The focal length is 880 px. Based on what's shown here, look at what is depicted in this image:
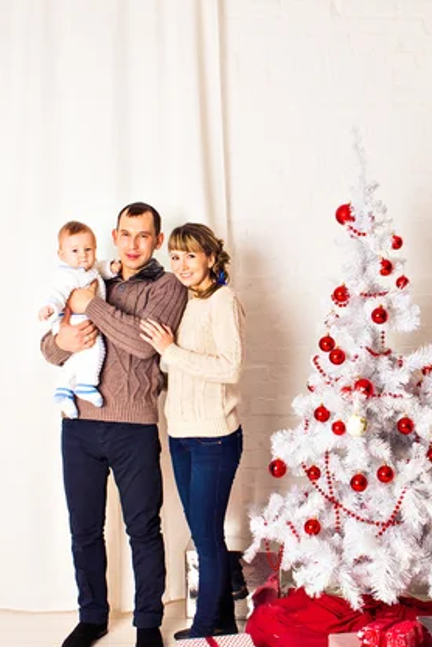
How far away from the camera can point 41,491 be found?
3133mm

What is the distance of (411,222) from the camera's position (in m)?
3.18

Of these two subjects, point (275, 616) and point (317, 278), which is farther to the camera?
point (317, 278)

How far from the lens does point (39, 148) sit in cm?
312

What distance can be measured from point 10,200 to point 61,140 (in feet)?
0.91

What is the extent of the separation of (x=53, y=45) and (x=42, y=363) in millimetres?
1105

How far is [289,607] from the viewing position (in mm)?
2623

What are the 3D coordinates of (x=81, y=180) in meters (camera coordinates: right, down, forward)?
(-0.47, -0.50, 3.12)

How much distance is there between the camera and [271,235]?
3.18 m

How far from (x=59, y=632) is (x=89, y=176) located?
5.16 feet

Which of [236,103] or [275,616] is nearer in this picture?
[275,616]

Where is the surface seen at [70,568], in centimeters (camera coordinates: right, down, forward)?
(-52, 88, 312)

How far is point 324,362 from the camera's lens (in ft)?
8.52

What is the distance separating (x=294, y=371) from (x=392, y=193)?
73 cm

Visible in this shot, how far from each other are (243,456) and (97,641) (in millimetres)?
823

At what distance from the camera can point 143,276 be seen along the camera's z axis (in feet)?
9.06

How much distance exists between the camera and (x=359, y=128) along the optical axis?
315 cm

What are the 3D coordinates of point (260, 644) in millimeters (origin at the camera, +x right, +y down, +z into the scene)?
(132, 967, 2578)

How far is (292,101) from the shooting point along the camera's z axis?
317 centimetres

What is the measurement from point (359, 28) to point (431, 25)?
25cm
